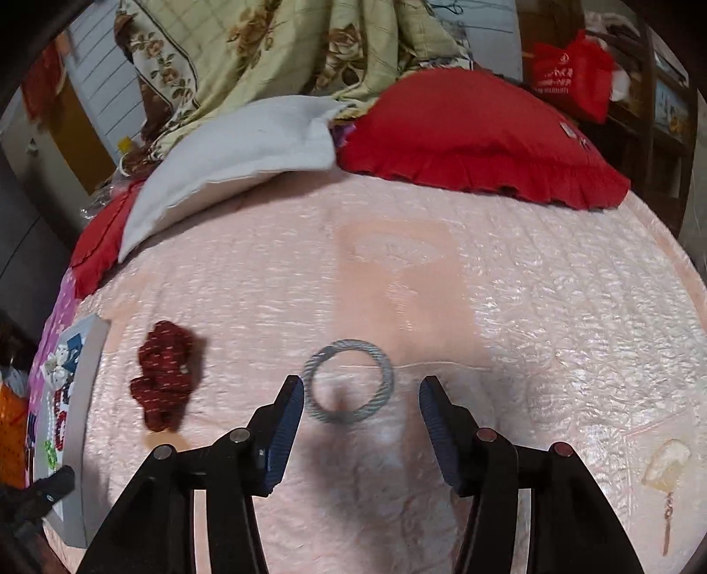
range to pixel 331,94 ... 0.62 m
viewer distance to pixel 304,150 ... 0.25 m
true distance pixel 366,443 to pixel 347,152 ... 0.34 m
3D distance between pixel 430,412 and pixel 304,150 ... 0.27 m
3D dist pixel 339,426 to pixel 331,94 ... 0.86 m
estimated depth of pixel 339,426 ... 0.15 m
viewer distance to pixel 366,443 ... 0.14 m
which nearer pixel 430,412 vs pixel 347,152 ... pixel 430,412
